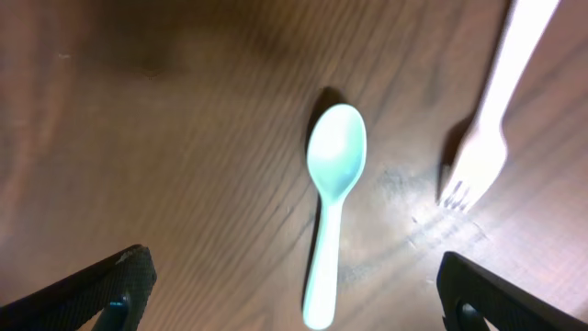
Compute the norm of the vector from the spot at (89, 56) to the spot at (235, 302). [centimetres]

18.3 centimeters

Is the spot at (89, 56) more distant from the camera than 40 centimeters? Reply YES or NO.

NO

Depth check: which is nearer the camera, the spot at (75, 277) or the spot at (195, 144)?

the spot at (75, 277)

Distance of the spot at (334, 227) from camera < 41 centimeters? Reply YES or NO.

YES

